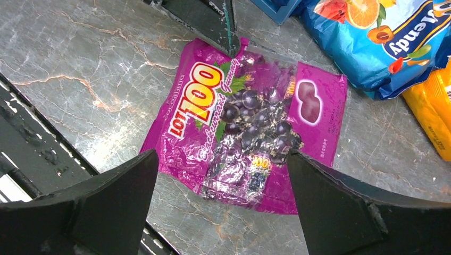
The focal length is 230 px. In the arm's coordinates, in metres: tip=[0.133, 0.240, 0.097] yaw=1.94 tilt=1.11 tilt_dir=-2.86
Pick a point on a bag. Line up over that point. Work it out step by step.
Bag: at (384, 38)
Spot straight below the gripper: (214, 158)
Gap right in the image ≈ 0.191 m
Gap up in the image ≈ 0.139 m
Image right, in the arm's axes = (cos(yaw), sin(yaw)) = (cos(1.94), sin(1.94)) = (-0.361, 0.933)
Image up, in the arm's axes = (-sin(yaw), cos(yaw)) = (-0.933, -0.361)
Move = gap right * image right + gap up * image up = 0.191 * (-0.361, 0.933) + 0.139 * (-0.933, -0.361) = (-0.199, 0.128) m
New position = tip + move = (0.133, 0.240) + (-0.199, 0.128) = (-0.066, 0.368) m
Length of the move = sqrt((-0.199)^2 + 0.128^2) = 0.237 m
Lined up already (within 0.02 m)? 0.237 >= 0.02, so no
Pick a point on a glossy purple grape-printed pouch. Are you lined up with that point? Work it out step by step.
Glossy purple grape-printed pouch: at (254, 104)
Spot straight below the gripper: (214, 158)
Gap right in the image ≈ 0.031 m
Gap up in the image ≈ 0.045 m
Image right, in the arm's axes = (cos(yaw), sin(yaw)) = (cos(1.94), sin(1.94)) = (-0.361, 0.933)
Image up, in the arm's axes = (-sin(yaw), cos(yaw)) = (-0.933, -0.361)
Move = gap right * image right + gap up * image up = 0.031 * (-0.361, 0.933) + 0.045 * (-0.933, -0.361) = (-0.053, 0.013) m
New position = tip + move = (0.133, 0.240) + (-0.053, 0.013) = (0.080, 0.253) m
Length of the move = sqrt((-0.053)^2 + 0.013^2) = 0.055 m
Lined up (within 0.02 m)? 0.055 >= 0.02, so no
